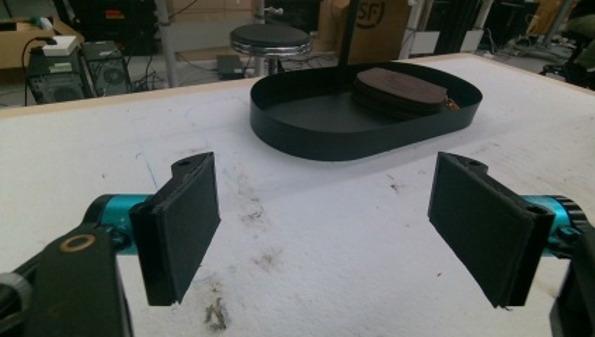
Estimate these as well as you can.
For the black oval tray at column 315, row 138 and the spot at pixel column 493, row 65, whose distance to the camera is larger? spot at pixel column 493, row 65
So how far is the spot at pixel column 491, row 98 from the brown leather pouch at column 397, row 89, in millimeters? 188
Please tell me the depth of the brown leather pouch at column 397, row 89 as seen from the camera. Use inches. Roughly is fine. 14
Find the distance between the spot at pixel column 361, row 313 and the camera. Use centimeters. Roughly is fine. 16
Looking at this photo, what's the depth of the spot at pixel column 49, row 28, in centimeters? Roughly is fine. 179
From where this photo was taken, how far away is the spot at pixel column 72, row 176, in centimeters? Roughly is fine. 23
